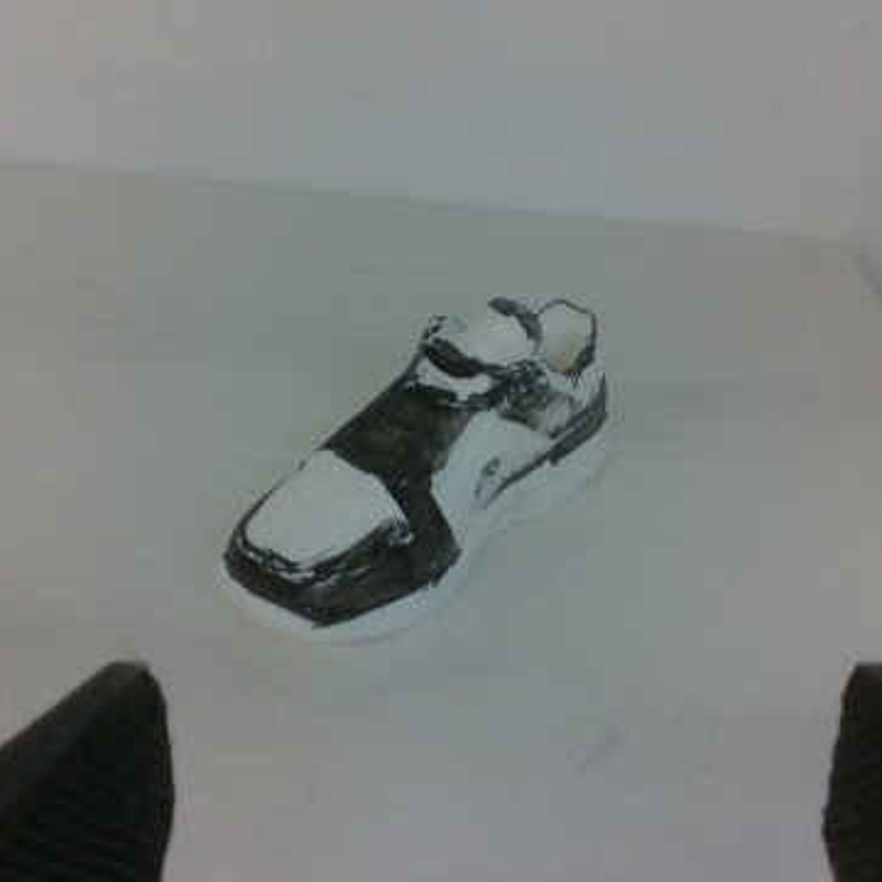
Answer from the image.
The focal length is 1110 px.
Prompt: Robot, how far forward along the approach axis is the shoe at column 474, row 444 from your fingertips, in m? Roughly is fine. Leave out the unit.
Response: 0.22

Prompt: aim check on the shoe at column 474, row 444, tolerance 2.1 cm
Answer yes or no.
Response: No

